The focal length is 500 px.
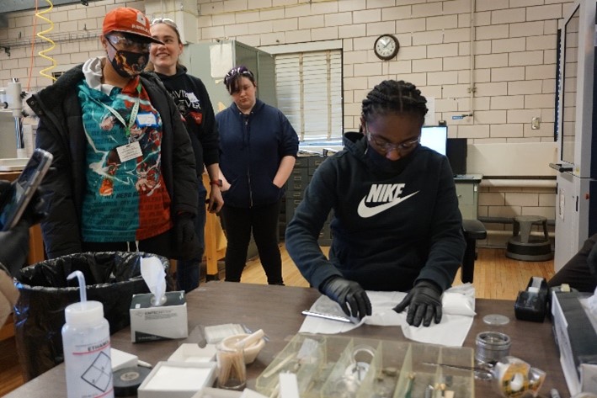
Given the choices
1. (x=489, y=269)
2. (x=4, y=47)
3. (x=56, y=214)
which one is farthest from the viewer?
(x=4, y=47)

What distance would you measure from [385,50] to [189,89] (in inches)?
124

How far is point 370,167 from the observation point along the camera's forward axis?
1508 mm

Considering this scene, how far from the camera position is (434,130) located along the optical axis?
4.52 metres

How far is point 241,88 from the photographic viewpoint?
287cm

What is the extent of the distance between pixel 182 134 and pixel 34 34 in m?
5.51

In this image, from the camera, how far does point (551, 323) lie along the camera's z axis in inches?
42.6

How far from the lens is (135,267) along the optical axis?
4.53ft

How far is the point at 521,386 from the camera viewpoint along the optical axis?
2.57ft

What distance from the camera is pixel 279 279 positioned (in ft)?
9.77

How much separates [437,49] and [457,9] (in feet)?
1.28

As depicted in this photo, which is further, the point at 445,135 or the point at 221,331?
the point at 445,135

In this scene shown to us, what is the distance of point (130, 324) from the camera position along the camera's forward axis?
1049mm

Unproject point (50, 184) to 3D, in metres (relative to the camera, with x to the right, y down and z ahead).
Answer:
(-0.77, -0.04, 1.55)

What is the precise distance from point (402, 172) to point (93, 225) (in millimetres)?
1007

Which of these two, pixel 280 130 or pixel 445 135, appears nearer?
pixel 280 130

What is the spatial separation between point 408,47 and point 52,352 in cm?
448

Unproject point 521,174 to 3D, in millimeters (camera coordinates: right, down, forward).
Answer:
(2077, -227, 4633)

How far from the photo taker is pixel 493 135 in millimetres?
4734

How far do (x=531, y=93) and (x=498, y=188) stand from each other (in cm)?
91

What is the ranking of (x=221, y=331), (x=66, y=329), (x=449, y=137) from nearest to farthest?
(x=66, y=329) < (x=221, y=331) < (x=449, y=137)

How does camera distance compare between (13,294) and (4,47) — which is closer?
(13,294)

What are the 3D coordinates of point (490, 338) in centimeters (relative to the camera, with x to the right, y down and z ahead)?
(37, 27, 96)
